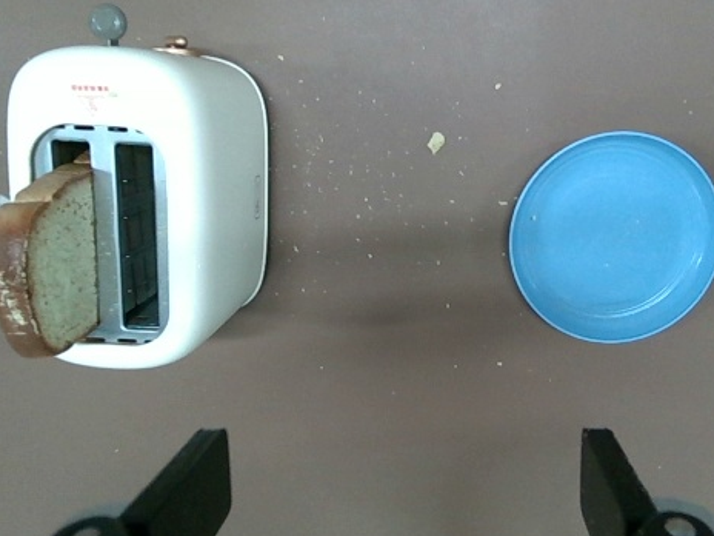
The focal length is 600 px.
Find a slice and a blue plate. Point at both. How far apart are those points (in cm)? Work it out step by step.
Slice: at (42, 244), depth ≈ 34.0 cm
Blue plate: at (616, 233), depth ≈ 56.3 cm
Difference in the image plane ≈ 39.4 cm
Depth difference = 56.3 - 34.0 = 22.3 cm
Total distance = √(difference in the image plane² + depth difference²) = √(39.4² + 22.3²) = 45.3 cm
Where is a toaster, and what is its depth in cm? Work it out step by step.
Location: (168, 117)
Edge pixels: (137, 48), (137, 367)
Span in pixels = 367 - 48 = 319 px
Actual span ≈ 21.7 cm
Distance = focal length · actual span / span in pixels = 600 · 21.7 / 319 = 40.8 cm
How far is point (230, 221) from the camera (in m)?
0.452
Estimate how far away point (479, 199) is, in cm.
56.1
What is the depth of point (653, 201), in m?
0.556
